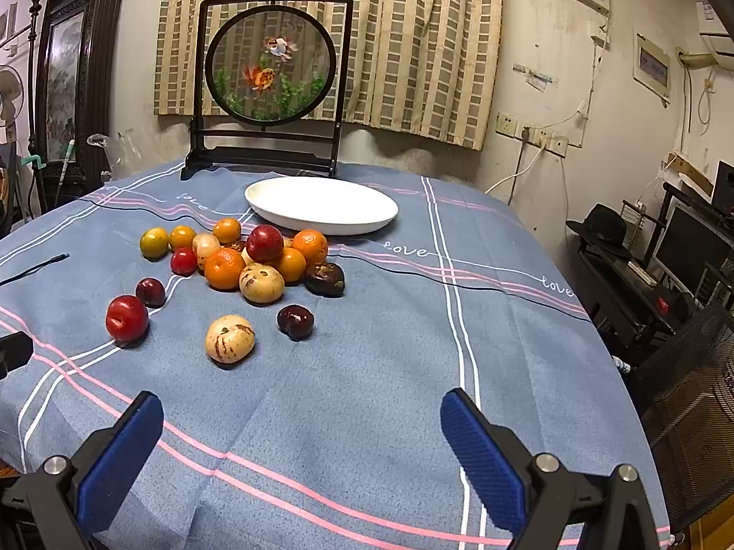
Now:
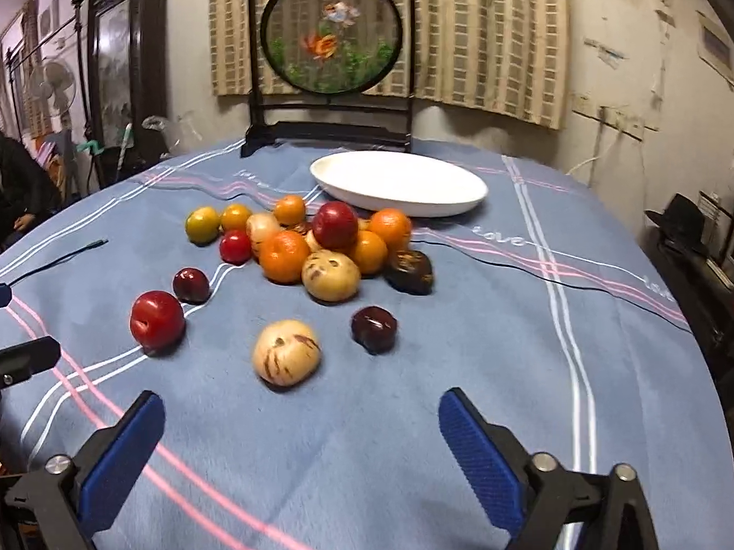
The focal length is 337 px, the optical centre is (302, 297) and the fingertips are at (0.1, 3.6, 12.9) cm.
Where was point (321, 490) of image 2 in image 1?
[263, 428]
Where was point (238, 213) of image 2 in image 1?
[184, 233]
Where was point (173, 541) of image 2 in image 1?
[158, 476]
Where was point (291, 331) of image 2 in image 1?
[233, 322]
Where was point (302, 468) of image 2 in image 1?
[247, 416]
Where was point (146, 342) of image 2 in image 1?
[119, 336]
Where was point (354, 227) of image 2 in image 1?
[280, 245]
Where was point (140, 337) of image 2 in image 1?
[115, 332]
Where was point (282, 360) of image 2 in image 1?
[228, 343]
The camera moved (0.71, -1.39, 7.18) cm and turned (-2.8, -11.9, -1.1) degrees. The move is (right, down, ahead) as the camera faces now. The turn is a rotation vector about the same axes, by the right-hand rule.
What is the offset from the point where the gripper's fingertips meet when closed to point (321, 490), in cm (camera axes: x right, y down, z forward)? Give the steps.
In image 1: (263, 428)
Lens distortion: too large to triangulate
Depth by eye: about 13.2 cm
Right of the camera: about 0.8 cm
Down from the camera: about 8.6 cm
From the fingertips = (right, down, depth) - fingertips = (0.8, 8.6, 13.2) - (0.1, 3.6, 12.9) = (0.7, 5.0, 0.3) cm
Between the fingers? no
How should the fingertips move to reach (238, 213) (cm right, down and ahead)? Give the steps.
In image 1: (184, 233)
Lens distortion: too large to triangulate
Depth by eye: about 34.5 cm
Right of the camera: about -6.8 cm
Down from the camera: about -8.9 cm
From the fingertips = (right, down, depth) - fingertips = (-6.8, -8.9, 34.5) - (0.1, 3.6, 12.9) = (-6.9, -12.5, 21.6) cm
Between the fingers? no
